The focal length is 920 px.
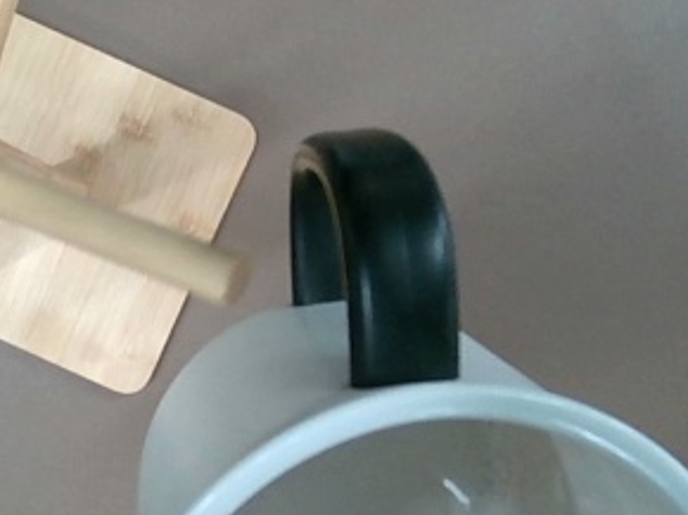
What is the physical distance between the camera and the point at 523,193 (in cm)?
51.9

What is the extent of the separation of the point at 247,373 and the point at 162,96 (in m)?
0.34

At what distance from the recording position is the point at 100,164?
47.5 centimetres

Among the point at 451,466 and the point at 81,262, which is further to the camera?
the point at 81,262

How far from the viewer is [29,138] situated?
18.46 inches

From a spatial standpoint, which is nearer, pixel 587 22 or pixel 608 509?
pixel 608 509

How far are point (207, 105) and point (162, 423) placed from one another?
31.7 centimetres

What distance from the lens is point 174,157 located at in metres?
0.48

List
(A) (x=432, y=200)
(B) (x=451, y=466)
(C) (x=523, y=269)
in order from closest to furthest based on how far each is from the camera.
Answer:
(A) (x=432, y=200) < (B) (x=451, y=466) < (C) (x=523, y=269)

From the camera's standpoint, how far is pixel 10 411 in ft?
1.57

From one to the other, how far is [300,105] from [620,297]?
0.666ft

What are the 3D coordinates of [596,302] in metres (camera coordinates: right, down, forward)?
(0.135, 0.025, 0.526)

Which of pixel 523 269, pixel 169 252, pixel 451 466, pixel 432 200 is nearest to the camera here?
pixel 432 200

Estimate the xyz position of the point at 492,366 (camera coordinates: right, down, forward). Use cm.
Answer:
(2.2, 1.7, 14.8)

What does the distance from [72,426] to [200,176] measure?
0.500 feet

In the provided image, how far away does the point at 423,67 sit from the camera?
0.51 m

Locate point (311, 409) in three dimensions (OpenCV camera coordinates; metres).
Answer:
(-0.005, 0.022, 0.134)

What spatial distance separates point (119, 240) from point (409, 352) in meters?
0.07

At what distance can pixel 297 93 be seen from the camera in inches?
19.70

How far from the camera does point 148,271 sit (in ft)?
0.57

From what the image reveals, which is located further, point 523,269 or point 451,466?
point 523,269

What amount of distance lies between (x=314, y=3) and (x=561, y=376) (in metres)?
0.24

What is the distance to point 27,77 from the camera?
46.9cm
